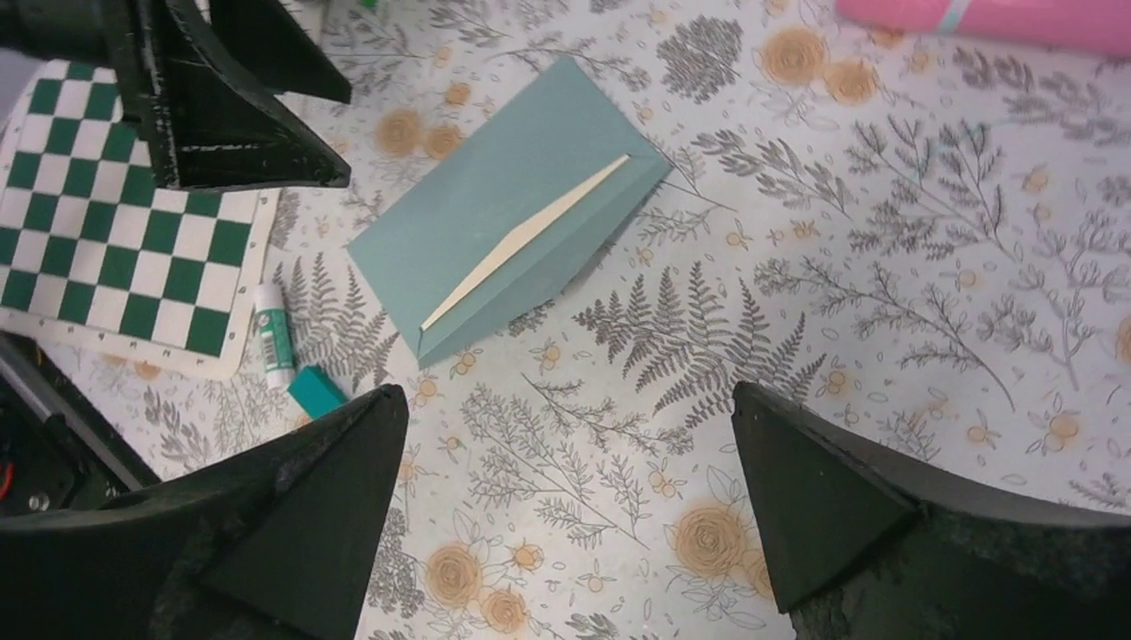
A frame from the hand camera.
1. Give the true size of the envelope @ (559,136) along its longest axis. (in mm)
I'd guess 220 mm.
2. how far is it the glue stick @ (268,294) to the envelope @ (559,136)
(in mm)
About 252 mm.
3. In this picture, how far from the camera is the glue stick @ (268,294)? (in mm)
Roughly 441 mm from the viewpoint.
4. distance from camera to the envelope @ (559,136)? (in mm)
Approximately 409 mm.
